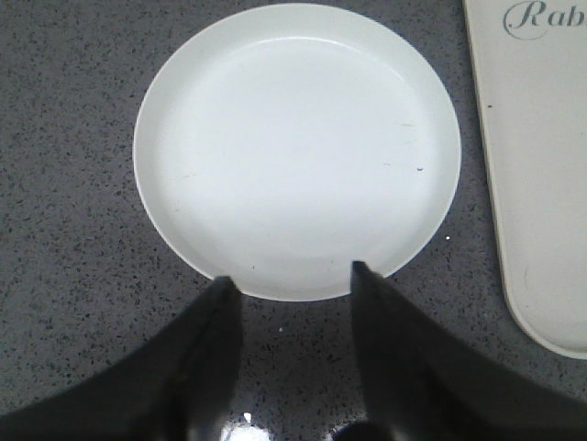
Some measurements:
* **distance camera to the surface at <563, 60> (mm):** 290
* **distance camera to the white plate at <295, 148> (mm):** 275
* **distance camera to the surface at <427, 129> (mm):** 273
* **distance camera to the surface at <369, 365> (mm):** 110
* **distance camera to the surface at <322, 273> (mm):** 245
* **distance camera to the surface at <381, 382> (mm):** 101
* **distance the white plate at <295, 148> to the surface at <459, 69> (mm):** 120
